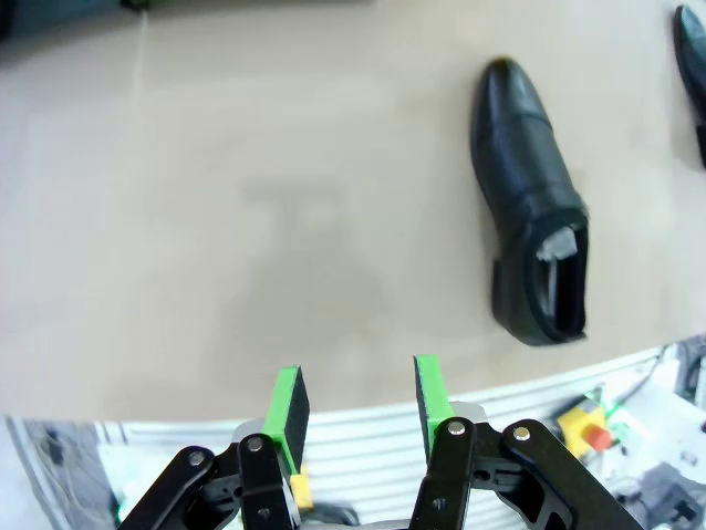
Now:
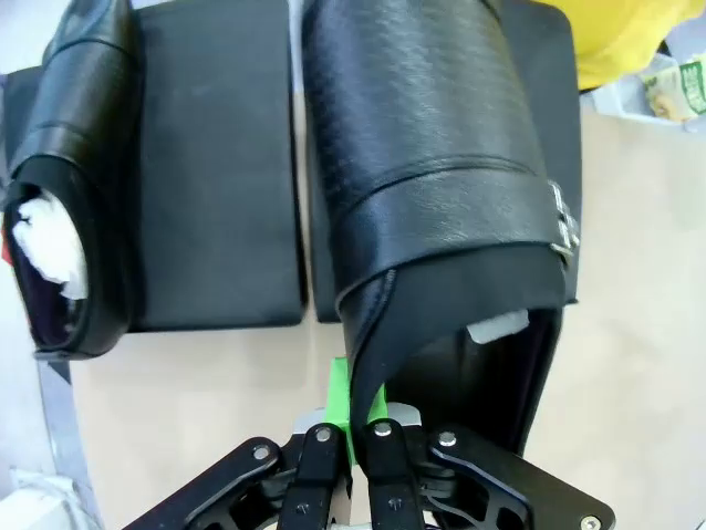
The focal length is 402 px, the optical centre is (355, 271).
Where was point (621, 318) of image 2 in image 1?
[476, 44]
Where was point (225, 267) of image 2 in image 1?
out of view
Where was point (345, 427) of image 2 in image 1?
on the gripper
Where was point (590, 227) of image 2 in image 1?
out of view
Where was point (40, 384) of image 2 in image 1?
out of view
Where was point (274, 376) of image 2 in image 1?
[103, 82]
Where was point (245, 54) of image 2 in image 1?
out of view
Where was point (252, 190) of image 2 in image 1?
out of view
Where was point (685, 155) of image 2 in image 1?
out of view
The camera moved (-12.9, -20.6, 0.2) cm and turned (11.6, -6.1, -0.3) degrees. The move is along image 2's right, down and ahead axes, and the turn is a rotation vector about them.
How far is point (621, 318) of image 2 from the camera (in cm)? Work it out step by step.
Match in image 1: (476, 44)
Lens distortion: too large to triangulate
Depth ≈ 37.0 cm
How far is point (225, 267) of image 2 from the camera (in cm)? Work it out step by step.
Match in image 1: out of view, so can't triangulate
Depth ≈ 27.8 cm
